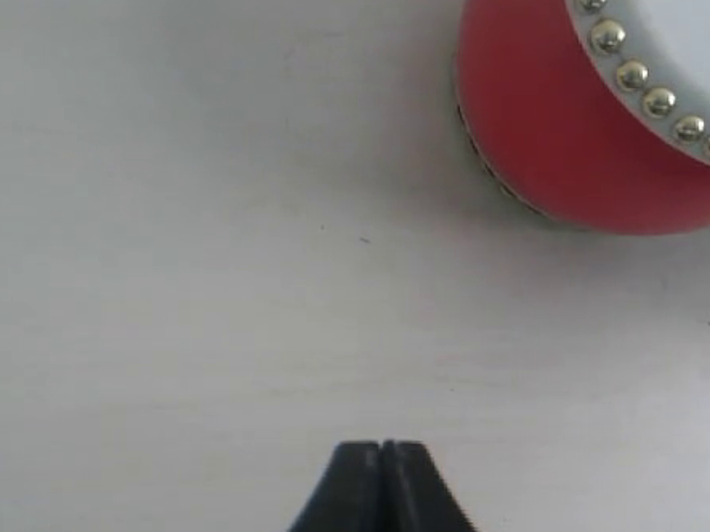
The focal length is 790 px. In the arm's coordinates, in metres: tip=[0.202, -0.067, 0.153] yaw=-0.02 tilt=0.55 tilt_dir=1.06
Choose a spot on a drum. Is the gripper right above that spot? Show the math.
Drum: at (651, 85)
Spot straight below the gripper: (250, 434)
Gap right in the picture ≈ 0.100 m
Gap up in the picture ≈ 0.103 m
Picture right, in the arm's axes = (cos(yaw), sin(yaw)) = (cos(-0.02), sin(-0.02)) = (1.000, -0.020)
Picture up, in the arm's axes = (-sin(yaw), cos(yaw)) = (0.020, 1.000)
Move = gap right · picture right + gap up · picture up = 0.100 · (1.000, -0.020) + 0.103 · (0.020, 1.000) = (0.102, 0.101) m
New position = tip + move = (0.202, -0.067) + (0.102, 0.101) = (0.304, 0.034) m
Distance to move = √(0.102² + 0.101²) = 0.144 m
Lined up (within 0.02 m)? 0.144 ≥ 0.02, so no
